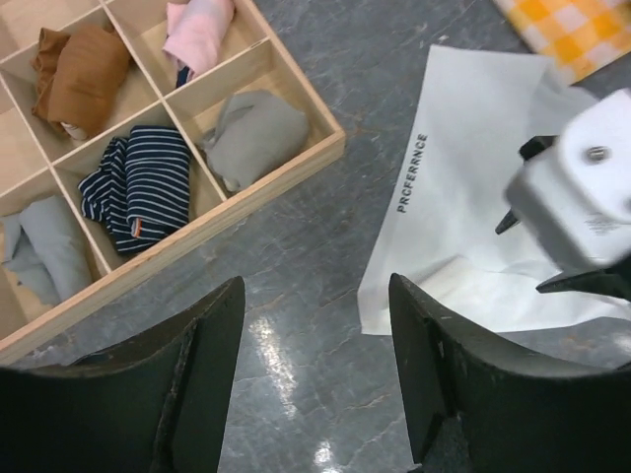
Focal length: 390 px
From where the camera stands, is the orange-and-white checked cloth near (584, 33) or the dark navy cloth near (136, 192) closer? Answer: dark navy cloth
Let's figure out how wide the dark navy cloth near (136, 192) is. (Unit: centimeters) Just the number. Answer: 10
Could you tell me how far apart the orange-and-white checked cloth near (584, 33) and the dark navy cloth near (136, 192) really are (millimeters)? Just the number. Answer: 446
